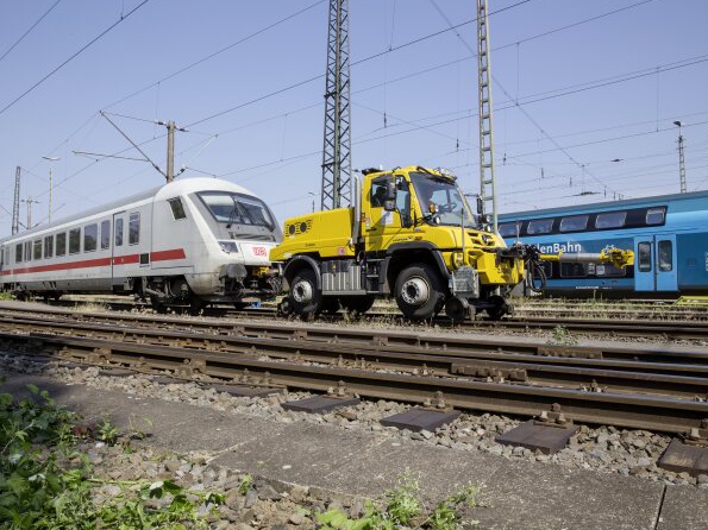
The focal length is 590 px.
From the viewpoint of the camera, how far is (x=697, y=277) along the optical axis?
16.1 m

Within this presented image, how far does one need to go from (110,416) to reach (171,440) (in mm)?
859

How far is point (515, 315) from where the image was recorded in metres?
14.1

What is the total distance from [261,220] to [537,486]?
1249cm

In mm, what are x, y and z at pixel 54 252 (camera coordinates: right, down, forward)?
(-10199, -425, 19592)

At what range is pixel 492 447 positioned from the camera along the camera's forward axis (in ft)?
11.9

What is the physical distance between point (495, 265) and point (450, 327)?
54.2 inches

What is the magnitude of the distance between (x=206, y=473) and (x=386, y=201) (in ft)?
25.7

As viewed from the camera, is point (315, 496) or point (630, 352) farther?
point (630, 352)

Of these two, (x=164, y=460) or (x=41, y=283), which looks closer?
(x=164, y=460)

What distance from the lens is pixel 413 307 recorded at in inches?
425

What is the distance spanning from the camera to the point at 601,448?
12.0 feet

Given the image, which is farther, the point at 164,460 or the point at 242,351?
the point at 242,351

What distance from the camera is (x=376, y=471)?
3067mm

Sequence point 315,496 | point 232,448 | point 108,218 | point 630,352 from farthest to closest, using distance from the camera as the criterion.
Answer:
point 108,218
point 630,352
point 232,448
point 315,496

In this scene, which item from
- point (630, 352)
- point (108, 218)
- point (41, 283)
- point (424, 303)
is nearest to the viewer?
point (630, 352)

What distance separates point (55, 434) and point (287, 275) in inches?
373

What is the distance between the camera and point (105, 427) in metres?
3.65

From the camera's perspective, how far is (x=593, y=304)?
16434 millimetres

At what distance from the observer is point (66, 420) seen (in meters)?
3.92

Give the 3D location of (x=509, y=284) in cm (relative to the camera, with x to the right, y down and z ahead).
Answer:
(286, 36, 1094)

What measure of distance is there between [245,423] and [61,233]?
1765cm

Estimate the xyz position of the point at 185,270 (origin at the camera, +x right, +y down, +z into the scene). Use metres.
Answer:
(-3.91, 0.12, 13.44)
